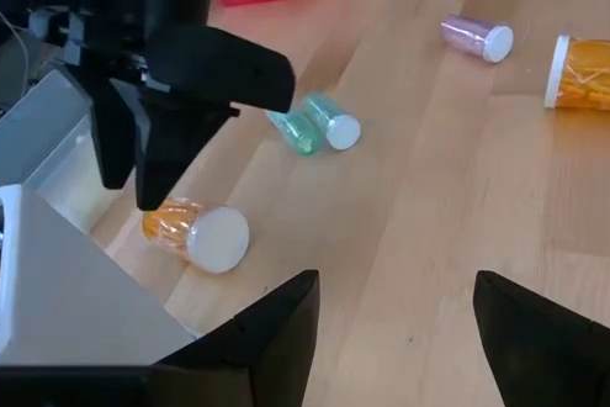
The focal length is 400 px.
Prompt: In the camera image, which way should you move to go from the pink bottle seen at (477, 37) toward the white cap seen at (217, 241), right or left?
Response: left

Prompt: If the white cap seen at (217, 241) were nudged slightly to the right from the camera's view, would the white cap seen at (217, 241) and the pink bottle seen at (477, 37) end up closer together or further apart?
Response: closer together

